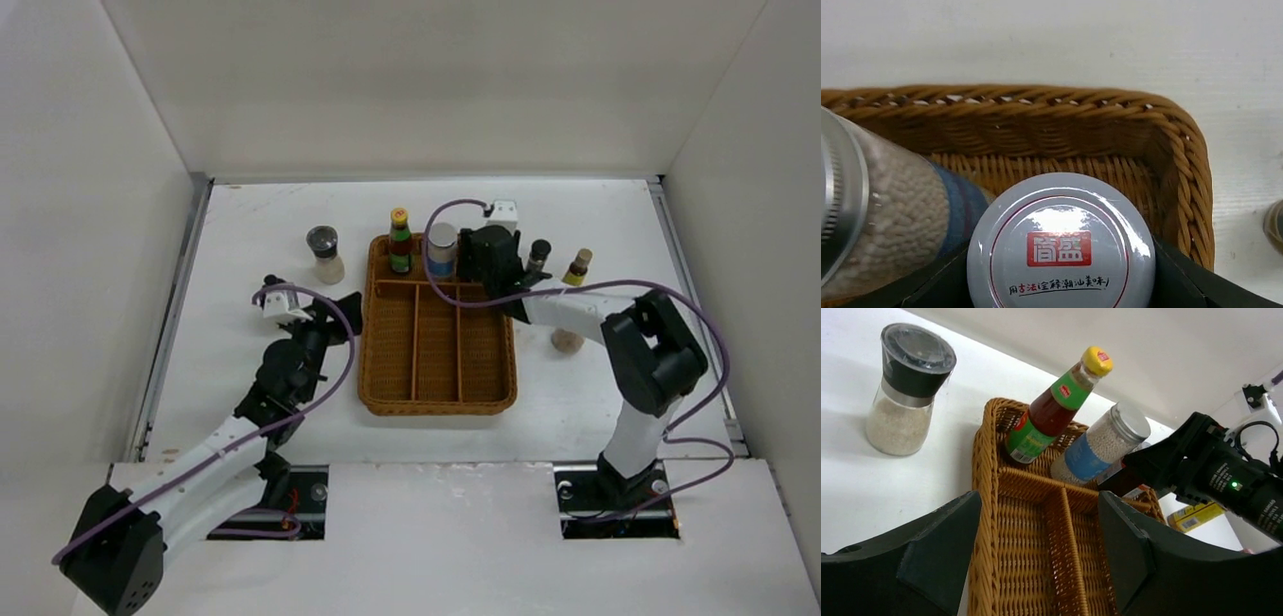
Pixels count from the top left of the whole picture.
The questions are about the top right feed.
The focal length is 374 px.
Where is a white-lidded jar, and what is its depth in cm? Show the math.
Position in the image: (1060, 264)
Endpoints: (967, 268), (1154, 268)
Size in pixels = 1154 - 967 = 187 px
True size ≈ 5.9 cm
Depth = focal length · true size / size in pixels = 374 · 5.9 / 187 = 11.8 cm
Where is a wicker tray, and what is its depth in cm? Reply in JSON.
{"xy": [1189, 183], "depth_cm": 17.8}
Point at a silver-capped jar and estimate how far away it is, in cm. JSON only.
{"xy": [886, 221], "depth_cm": 10.7}
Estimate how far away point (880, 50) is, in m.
0.283
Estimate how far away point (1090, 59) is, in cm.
26.4
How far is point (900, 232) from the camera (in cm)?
11.5
